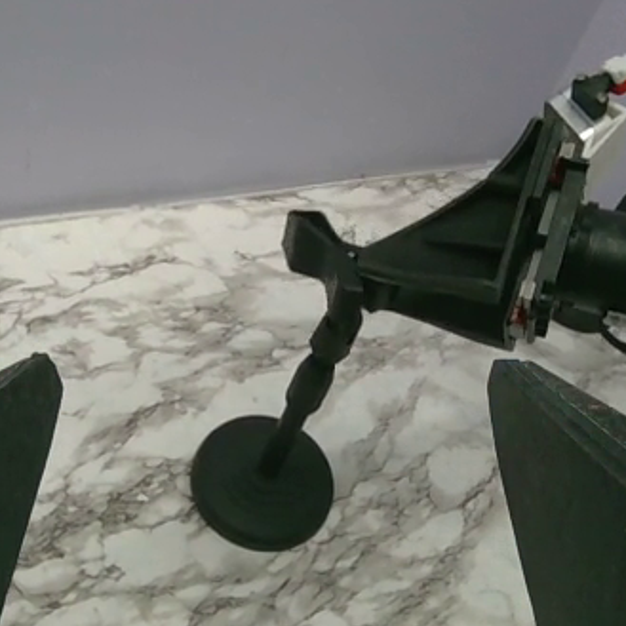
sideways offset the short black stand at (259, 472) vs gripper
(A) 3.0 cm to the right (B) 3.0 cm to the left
B
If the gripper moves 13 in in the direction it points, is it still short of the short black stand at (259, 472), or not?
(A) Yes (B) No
B
